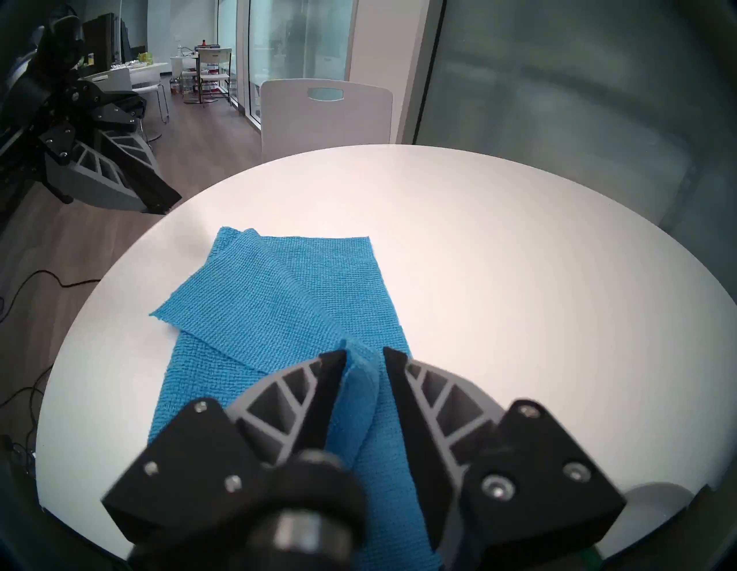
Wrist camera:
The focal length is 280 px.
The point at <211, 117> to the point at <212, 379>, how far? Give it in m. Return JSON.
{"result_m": 4.344}
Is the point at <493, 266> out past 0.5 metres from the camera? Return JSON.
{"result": false}
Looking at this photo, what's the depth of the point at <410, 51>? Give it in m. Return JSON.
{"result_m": 0.936}
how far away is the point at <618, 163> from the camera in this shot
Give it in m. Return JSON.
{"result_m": 0.579}
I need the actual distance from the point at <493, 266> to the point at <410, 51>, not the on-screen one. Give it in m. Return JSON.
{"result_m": 1.070}
